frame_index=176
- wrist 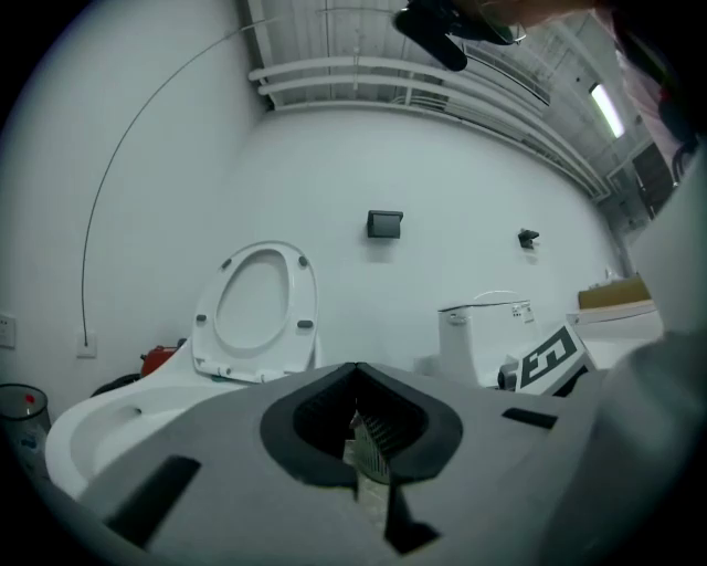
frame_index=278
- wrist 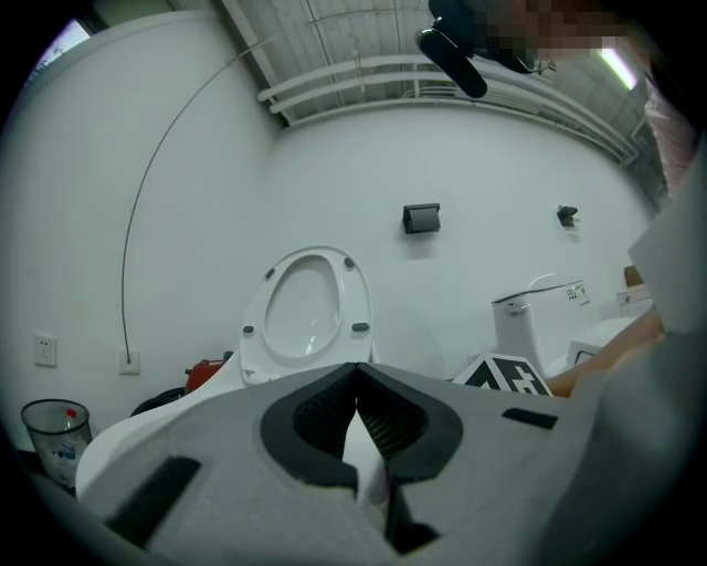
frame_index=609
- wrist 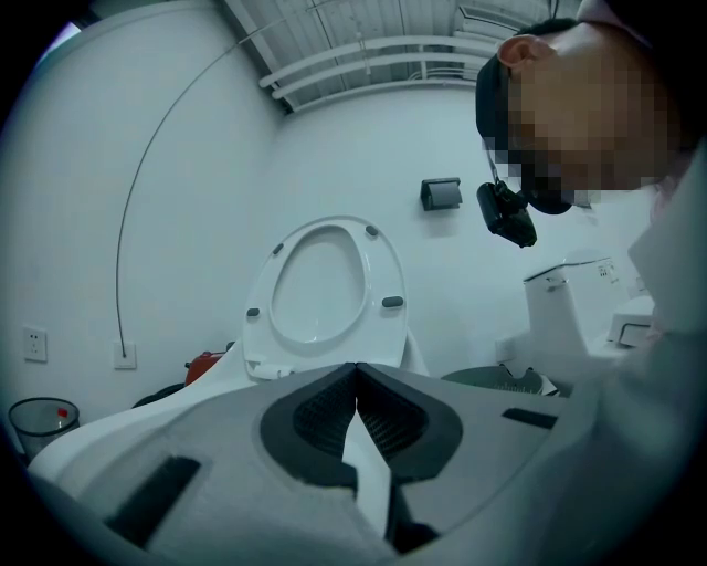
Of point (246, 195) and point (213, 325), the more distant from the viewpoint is point (246, 195).
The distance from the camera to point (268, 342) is 325mm.
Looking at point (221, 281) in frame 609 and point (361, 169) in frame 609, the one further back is point (361, 169) in frame 609.
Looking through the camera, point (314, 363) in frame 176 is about 358mm away.
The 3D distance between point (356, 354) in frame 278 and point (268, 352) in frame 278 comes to 230mm.
